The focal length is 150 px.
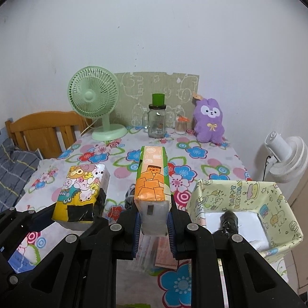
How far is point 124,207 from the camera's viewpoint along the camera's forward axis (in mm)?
316

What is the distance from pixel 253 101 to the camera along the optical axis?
0.611 metres

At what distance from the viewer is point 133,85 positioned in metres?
0.661

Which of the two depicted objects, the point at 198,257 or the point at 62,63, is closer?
the point at 198,257

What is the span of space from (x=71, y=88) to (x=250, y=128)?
2.951 ft

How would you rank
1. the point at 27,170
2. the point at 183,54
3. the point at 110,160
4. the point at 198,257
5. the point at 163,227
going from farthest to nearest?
the point at 27,170 > the point at 183,54 > the point at 110,160 > the point at 163,227 > the point at 198,257

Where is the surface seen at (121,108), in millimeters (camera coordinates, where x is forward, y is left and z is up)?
(725, 167, 241)

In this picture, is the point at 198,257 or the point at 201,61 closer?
the point at 198,257

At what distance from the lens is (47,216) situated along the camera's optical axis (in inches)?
4.16

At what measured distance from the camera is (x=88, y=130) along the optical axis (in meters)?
0.741

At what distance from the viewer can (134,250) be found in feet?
0.220

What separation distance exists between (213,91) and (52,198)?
78.0 cm

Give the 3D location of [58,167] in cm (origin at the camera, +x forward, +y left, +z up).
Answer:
(44.6, 34.7, -4.3)

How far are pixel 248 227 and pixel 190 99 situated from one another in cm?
60.2

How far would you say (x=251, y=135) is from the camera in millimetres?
705

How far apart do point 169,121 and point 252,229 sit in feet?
2.022

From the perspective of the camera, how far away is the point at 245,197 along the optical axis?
0.255m
